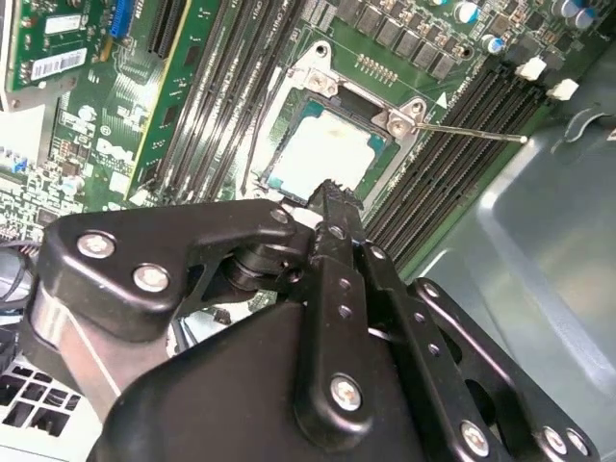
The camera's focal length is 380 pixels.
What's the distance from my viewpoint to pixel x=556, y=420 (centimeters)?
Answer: approximately 8.7 centimeters
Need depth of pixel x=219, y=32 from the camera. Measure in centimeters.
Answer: approximately 17.3 centimeters
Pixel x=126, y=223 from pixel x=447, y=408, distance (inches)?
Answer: approximately 2.8 inches
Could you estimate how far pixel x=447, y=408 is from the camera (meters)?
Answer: approximately 0.069 meters
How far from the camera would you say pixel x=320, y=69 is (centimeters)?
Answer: approximately 18.2 centimeters
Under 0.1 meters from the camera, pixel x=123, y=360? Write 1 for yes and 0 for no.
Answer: 1
